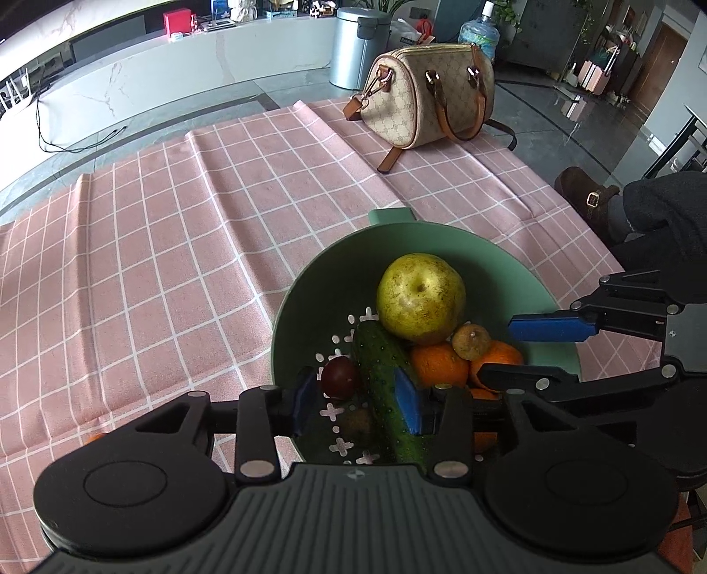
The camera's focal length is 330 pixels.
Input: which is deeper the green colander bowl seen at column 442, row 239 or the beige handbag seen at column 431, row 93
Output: the beige handbag
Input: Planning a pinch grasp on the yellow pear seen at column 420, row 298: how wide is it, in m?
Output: approx. 0.059 meters
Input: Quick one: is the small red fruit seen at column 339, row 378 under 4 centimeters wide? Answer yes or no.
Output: yes
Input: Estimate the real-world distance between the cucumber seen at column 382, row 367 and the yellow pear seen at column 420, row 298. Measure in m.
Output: approx. 0.049 meters
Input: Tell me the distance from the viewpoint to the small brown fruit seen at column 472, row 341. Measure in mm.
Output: approx. 209 millimeters
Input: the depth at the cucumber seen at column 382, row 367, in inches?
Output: approx. 8.0 inches
